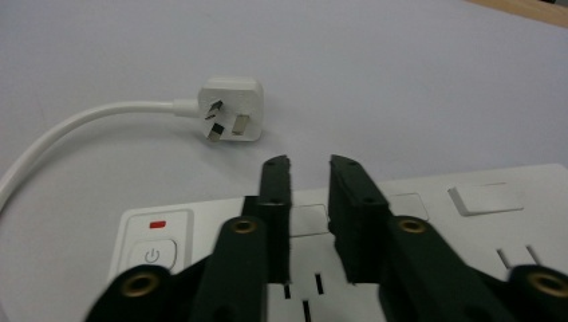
What's the distance to the strip @ x=469, y=227 from the camera position? Answer in a sentence.
Its depth is about 0.125 meters.

Compute the depth of the plug in camera coordinates. Answer in a sentence.
Its depth is about 0.167 meters.

distance from camera to the red light? Answer in a sentence.
It's 0.125 meters away.

Is the camera closer to the spot at pixel x=276, y=251 than to the spot at pixel x=543, y=258? Reply YES or NO.
YES

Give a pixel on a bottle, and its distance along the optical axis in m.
No bottle in view, so I can't say.

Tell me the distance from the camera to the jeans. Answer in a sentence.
I don't see any jeans in this image.

So is the spot at pixel x=382, y=255 further from the camera than 0.038 meters, would you say? Reply YES or NO.
YES

